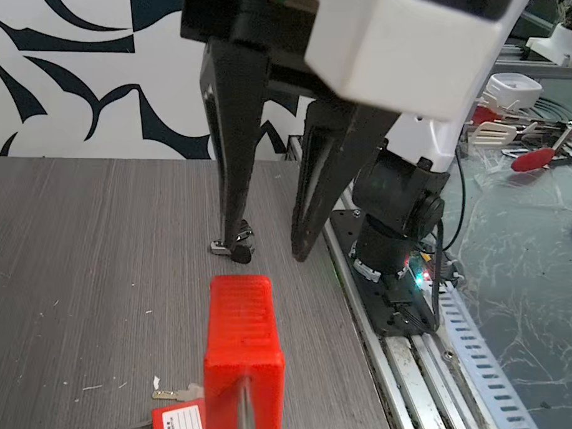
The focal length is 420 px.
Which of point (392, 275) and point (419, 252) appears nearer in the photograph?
point (392, 275)

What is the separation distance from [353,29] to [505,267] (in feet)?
1.833

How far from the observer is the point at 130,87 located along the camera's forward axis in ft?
2.171

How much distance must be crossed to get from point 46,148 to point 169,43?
0.270 metres

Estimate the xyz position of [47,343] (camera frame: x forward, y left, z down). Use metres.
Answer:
(0.382, 0.235, 0.119)

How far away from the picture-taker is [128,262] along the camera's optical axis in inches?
18.93

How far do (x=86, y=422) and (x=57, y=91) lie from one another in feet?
1.638

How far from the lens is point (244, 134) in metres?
0.172

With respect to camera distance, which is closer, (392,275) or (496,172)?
(392,275)

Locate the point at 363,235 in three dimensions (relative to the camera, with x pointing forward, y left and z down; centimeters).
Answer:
(50.1, -8.8, 2.5)

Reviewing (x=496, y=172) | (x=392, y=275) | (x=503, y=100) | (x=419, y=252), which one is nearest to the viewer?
(x=392, y=275)

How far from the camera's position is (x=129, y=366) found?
378 millimetres

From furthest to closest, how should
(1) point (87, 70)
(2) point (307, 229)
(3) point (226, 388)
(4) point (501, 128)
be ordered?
(4) point (501, 128) > (1) point (87, 70) > (2) point (307, 229) > (3) point (226, 388)

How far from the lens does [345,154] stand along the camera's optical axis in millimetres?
181

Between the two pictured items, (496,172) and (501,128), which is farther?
(501,128)

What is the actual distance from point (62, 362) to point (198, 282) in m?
0.163

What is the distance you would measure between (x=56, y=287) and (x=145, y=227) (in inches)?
5.31

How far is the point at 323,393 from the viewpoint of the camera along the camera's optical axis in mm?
392

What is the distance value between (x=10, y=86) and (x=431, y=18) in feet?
2.348

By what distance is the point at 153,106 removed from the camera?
0.686 metres

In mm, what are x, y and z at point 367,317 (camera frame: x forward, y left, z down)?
(467, -88, 108)

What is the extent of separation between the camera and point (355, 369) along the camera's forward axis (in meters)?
0.418

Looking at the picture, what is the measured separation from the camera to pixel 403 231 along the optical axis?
0.455 metres
